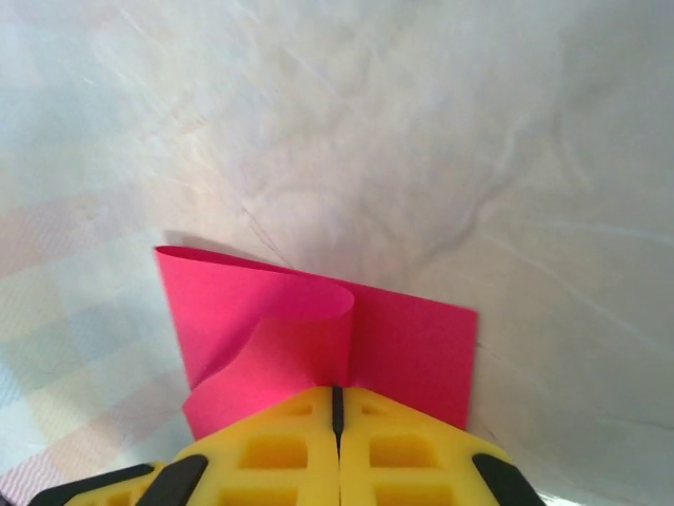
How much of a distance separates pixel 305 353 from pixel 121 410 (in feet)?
0.471

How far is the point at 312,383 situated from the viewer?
0.102m

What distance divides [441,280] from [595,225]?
1.07 inches

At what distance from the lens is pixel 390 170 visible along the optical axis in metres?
0.077

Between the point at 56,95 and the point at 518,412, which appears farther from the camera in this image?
the point at 56,95

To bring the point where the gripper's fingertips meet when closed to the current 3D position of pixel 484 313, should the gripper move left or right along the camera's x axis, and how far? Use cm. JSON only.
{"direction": "right", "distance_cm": 2.7}

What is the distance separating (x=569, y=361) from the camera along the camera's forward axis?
70 millimetres

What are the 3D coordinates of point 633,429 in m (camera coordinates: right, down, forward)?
(0.050, 0.029, 0.068)

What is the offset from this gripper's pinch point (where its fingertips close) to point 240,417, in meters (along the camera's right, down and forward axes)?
(-0.031, 0.018, 0.040)

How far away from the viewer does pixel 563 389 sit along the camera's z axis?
7.2 centimetres

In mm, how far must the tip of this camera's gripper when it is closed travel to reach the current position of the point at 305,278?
31

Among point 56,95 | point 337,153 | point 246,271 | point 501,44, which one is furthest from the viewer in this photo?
point 56,95

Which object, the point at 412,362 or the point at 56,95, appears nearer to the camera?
the point at 412,362

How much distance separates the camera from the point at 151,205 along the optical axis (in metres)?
0.126

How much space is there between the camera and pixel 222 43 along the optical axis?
0.090 meters

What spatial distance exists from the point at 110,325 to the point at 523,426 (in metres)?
0.159

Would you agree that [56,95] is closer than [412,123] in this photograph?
No

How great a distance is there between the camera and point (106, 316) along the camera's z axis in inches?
6.72

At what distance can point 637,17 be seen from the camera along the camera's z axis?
52mm

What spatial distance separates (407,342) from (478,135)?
4.3 centimetres

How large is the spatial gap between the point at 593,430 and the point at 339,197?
0.063 m

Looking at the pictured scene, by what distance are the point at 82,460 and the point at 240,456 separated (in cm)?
26.6

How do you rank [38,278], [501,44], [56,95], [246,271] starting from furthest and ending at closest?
[38,278] > [56,95] > [246,271] > [501,44]

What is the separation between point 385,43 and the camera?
70 mm

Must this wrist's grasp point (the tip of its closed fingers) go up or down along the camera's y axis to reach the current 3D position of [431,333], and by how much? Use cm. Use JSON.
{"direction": "up", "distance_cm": 1.9}

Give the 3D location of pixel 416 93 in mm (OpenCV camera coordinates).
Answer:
(14, -27, 70)

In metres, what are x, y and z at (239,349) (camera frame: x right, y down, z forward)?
(-0.027, 0.028, 0.121)
